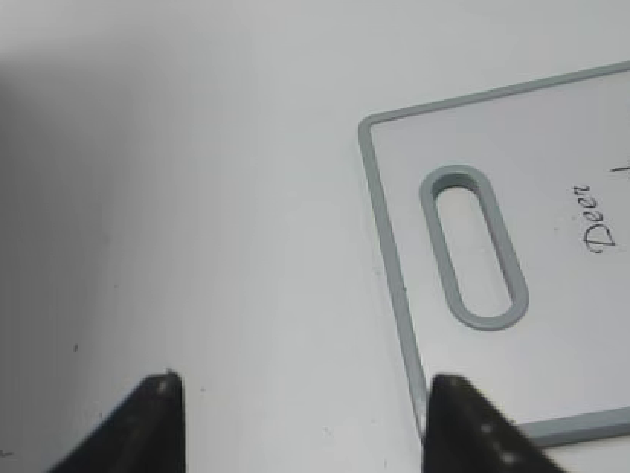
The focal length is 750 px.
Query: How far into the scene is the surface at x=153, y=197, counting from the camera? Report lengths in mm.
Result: Roughly 466 mm.
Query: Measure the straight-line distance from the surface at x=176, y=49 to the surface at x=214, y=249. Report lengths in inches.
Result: Roughly 7.9 in.
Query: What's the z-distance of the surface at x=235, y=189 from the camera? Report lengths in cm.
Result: Roughly 45.9 cm.
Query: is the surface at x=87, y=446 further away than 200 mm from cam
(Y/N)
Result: N.
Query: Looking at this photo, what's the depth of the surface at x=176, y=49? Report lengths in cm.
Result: Roughly 55.9 cm.
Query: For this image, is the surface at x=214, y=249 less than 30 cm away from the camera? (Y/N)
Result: N.
